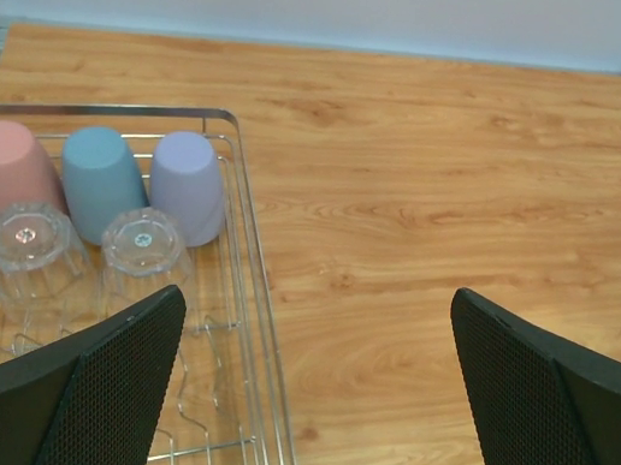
The gap from the gripper tips to the blue cup located at 100,171 is around 32.2 cm.
The distance from the camera to the pink cup located at 9,166 is 38.3 cm.
The dish rack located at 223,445 is located 33.1 cm from the end effector's fingertips.
The lateral shift required before the jaws line up with the pink cup located at 9,166 is 25.7 cm to the left.
